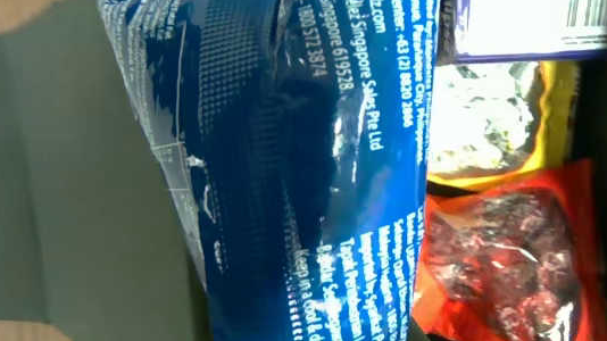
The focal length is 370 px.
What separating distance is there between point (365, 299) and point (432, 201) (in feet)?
0.416

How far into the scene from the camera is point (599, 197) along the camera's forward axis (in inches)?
6.61

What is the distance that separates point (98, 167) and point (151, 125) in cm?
21.4

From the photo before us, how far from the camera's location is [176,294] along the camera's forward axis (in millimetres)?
249

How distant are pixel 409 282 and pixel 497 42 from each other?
0.390 ft

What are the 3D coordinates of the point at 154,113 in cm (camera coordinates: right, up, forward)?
(-2.5, 1.0, 6.4)

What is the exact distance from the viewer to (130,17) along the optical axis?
0.225 ft

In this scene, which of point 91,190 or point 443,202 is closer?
point 443,202

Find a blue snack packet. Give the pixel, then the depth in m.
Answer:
(300, 164), 0.055 m

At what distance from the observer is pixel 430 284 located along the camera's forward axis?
0.538 feet

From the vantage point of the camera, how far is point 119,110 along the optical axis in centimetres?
24.2

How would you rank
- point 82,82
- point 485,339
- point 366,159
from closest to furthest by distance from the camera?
point 366,159
point 485,339
point 82,82

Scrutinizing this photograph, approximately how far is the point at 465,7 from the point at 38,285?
31.8 centimetres

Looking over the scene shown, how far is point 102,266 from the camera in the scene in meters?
0.258

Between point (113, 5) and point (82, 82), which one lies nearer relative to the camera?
point (113, 5)

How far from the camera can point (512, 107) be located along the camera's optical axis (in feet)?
0.556

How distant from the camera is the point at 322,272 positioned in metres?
0.056

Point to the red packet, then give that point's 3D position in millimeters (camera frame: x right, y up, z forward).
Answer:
(516, 255), at (94, -37, 156)

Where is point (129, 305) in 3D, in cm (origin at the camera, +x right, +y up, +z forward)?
(-11.9, -9.2, 25.7)
